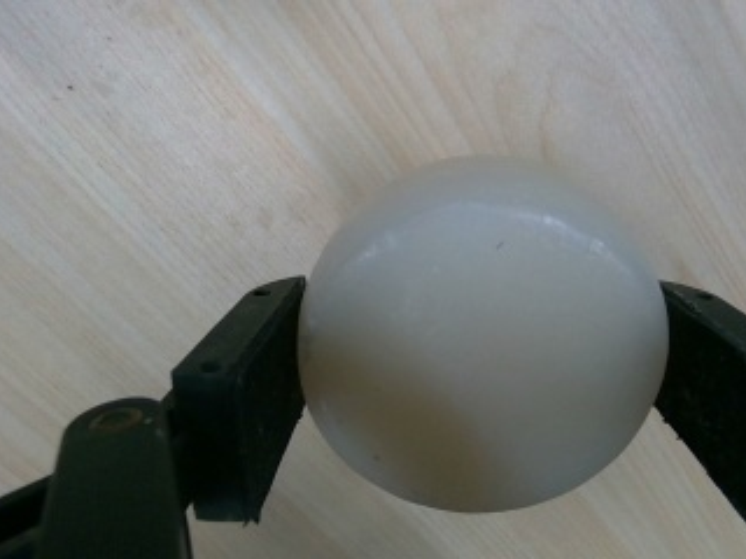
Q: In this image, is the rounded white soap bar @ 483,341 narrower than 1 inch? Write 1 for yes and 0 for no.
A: 0
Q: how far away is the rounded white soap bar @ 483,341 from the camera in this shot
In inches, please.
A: 3.1 inches
